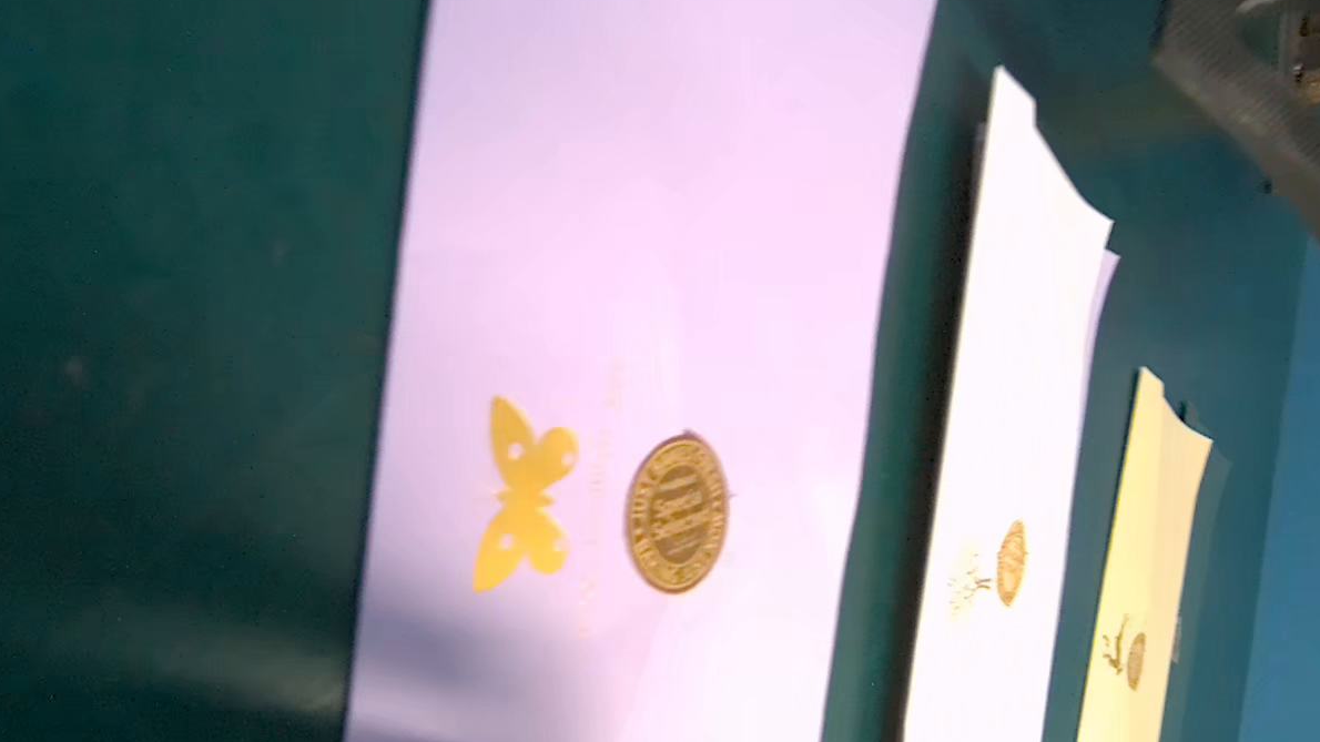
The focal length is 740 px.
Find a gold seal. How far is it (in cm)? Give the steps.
Location: (676, 517)
Opposite edges: (677, 436), (677, 593)
Apparent span = 593 − 436 = 157 px
Real span ≈ 2.5 cm
Depth = focal length × real span ÷ apparent span = 740 × 2.5 ÷ 157 = 11.8 cm
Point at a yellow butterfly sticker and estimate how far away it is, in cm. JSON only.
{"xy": [527, 507], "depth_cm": 10.5}
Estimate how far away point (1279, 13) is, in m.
0.149
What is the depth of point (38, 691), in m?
0.071
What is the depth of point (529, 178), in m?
0.100
